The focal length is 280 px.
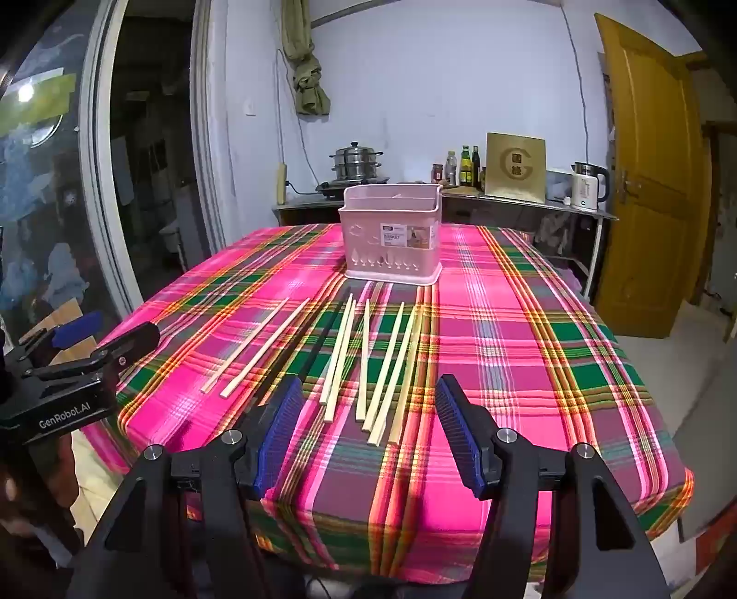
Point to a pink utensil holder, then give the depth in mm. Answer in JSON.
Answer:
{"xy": [392, 235], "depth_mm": 392}

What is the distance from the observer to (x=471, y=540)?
0.391 ft

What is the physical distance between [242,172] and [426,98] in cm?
114.8

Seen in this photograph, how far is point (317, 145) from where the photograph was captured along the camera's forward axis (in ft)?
5.52

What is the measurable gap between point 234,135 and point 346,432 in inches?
56.45

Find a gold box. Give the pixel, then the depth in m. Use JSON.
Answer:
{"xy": [516, 168], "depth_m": 1.036}

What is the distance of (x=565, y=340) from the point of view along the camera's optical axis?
26.5 centimetres

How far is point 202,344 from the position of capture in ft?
1.02

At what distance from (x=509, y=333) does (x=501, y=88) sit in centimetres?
171.3

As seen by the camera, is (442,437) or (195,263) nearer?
(442,437)

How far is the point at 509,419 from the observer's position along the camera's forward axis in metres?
0.19

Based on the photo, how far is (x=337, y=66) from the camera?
1.35 m

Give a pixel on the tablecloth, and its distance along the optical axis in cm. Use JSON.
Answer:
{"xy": [530, 332], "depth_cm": 28.7}

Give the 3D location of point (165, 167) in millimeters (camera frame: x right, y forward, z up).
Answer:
(-2124, 2149, 1494)

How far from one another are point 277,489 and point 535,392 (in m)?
0.22

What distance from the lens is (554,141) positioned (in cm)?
119.9

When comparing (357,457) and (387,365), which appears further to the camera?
(387,365)

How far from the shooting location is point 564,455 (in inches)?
2.50

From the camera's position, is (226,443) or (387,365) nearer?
(226,443)

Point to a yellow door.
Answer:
(645,161)

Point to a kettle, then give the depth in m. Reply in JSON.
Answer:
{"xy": [587, 184], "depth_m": 0.920}

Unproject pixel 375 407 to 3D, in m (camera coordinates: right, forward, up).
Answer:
(0.007, 0.218, -0.078)
